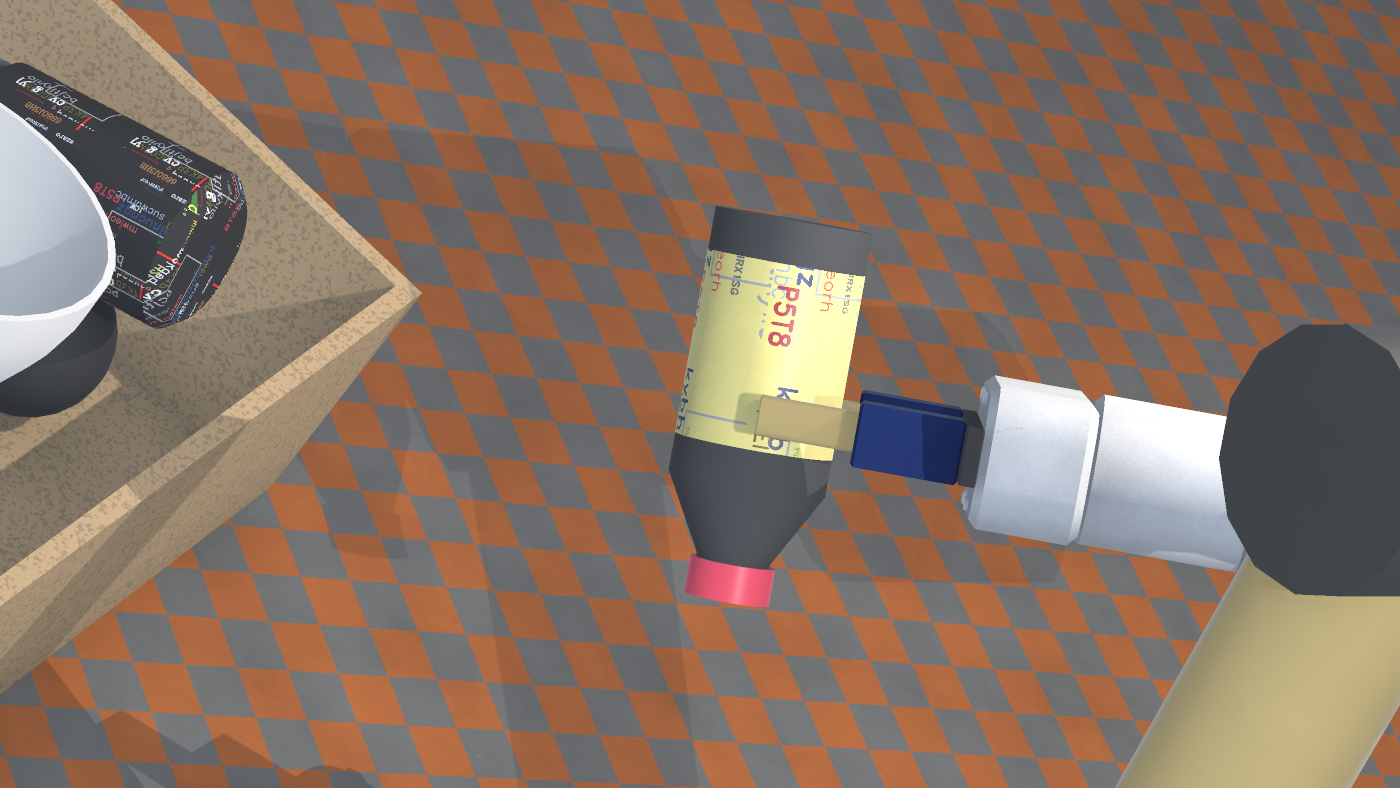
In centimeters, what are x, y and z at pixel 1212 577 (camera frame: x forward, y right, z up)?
(242.2, 23.5, -8.4)

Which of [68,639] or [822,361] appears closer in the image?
[822,361]

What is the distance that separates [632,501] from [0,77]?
37.4cm

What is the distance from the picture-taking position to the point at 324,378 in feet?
6.54

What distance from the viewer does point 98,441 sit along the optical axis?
205.5 centimetres

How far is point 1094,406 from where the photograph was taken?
1822mm

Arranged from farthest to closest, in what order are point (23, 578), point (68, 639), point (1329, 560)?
point (68, 639), point (23, 578), point (1329, 560)

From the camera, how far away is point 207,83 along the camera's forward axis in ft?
7.38

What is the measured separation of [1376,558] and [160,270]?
1.850 ft

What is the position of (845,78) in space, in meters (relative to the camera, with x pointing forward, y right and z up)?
(2.527, 0.070, 0.151)

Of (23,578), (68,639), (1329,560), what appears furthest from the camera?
(68,639)

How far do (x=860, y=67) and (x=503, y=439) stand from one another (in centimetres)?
41.5

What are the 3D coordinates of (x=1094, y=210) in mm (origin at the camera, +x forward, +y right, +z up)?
(2573, 192, 89)

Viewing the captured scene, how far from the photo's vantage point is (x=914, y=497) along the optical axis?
7.659 ft

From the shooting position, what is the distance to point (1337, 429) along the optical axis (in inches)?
61.98

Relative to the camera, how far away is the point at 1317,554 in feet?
5.18

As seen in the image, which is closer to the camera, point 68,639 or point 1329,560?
point 1329,560

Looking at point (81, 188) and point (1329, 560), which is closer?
point (1329, 560)

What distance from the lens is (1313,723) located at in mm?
1615

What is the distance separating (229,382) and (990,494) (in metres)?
0.42

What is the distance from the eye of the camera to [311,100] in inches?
89.81

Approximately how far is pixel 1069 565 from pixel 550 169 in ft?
0.96

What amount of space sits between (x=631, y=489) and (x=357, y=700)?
224mm
